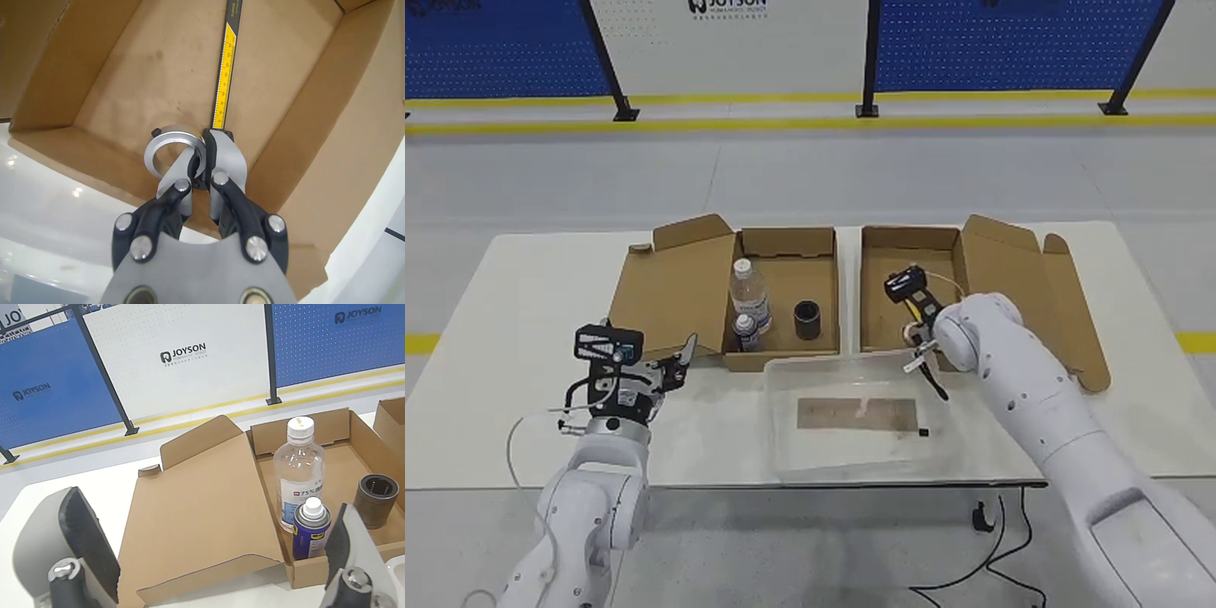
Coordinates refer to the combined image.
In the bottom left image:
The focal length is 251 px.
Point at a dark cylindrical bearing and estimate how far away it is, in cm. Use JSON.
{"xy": [376, 498], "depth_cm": 33.2}
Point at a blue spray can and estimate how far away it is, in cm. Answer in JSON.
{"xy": [311, 530], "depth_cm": 29.8}
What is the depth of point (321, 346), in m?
2.140
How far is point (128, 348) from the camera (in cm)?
209.6
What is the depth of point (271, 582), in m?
0.353
